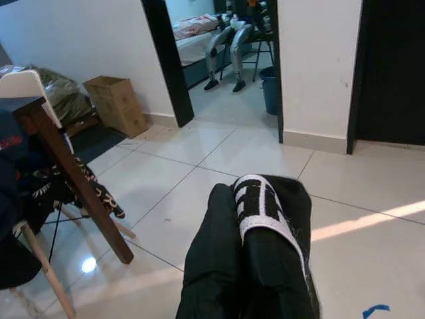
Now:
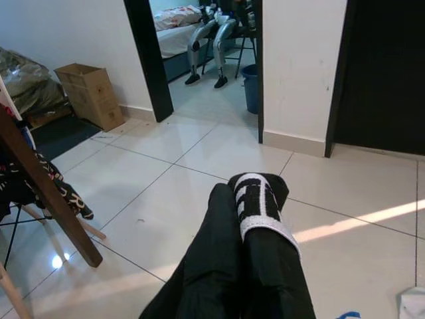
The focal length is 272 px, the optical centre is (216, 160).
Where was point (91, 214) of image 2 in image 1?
[122, 214]
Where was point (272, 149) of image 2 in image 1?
[293, 149]
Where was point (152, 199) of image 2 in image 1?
[177, 199]
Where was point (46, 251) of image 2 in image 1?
[82, 249]
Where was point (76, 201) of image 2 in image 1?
[109, 200]
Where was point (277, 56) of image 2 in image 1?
[294, 56]
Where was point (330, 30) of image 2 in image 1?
[346, 28]
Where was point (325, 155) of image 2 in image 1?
[347, 152]
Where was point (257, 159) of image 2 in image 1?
[278, 159]
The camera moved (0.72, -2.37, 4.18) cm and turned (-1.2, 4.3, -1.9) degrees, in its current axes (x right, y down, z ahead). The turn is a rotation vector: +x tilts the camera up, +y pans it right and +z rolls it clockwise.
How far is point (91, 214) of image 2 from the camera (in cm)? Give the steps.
Same point in image 1: (122, 214)
Lens distortion: small
With the camera's turn undone = (122, 214) rotated by (1.2, -4.3, 1.9) degrees = (97, 206)
Shift in y = 206 - 214 = -8 px, too small to triangulate
Depth by eye ≈ 92.4 cm
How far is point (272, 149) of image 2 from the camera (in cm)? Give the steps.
Same point in image 1: (293, 149)
Lens distortion: small
With the camera's turn undone = (293, 149) rotated by (1.2, -4.3, 1.9) degrees = (272, 146)
Shift in y = 146 - 149 = -3 px, too small to triangulate
Depth by eye ≈ 143.4 cm
